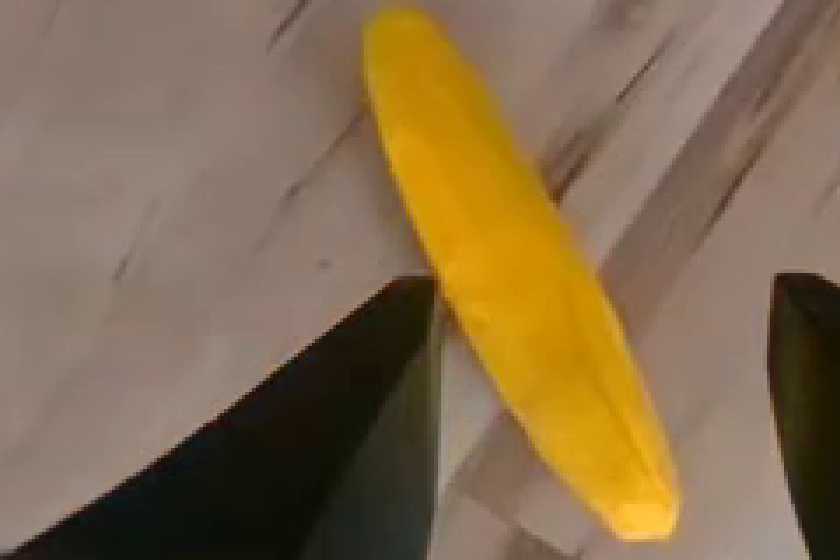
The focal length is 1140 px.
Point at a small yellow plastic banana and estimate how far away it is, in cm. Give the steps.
Position in the image: (516, 278)
Edges: (370, 26), (664, 535)
Span in pixels = sqrt((664 - 370)^2 + (535 - 26)^2) = 588 px
Real span: about 6.6 cm
Depth = focal length * real span / span in pixels = 1140 * 6.6 / 588 = 12.8 cm
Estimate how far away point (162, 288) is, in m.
0.131
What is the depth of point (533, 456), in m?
0.136
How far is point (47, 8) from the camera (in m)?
0.127
